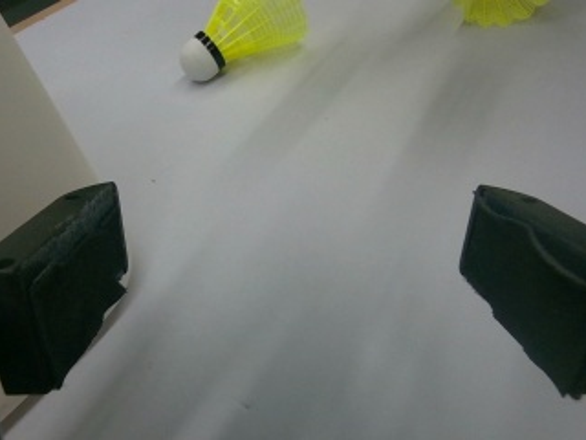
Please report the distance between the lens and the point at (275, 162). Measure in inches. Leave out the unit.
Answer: 7.9
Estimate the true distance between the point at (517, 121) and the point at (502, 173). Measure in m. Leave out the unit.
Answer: 0.039
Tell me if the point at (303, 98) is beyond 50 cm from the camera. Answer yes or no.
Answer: no
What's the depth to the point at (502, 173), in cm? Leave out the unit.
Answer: 18.0
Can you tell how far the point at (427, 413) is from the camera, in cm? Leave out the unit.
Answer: 12.0
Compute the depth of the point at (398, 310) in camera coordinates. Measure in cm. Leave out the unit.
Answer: 14.3
